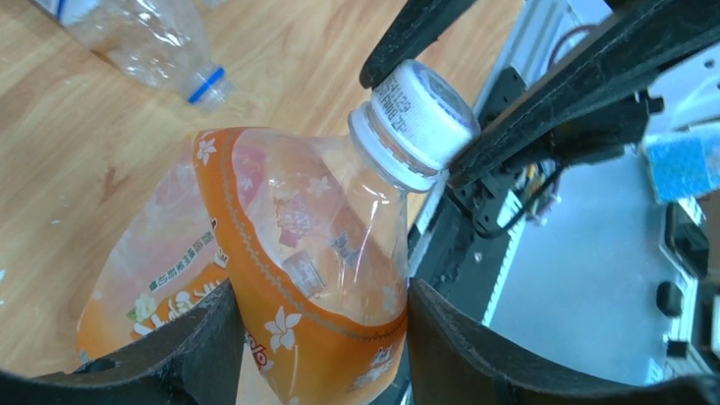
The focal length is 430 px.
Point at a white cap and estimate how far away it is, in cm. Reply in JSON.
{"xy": [424, 115], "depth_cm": 10.0}
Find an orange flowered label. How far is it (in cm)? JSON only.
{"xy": [326, 358], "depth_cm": 11.5}
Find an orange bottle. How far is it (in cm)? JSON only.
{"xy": [311, 243], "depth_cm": 11.7}
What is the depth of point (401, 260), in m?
0.126
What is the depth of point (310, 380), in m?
0.115
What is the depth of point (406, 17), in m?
0.101
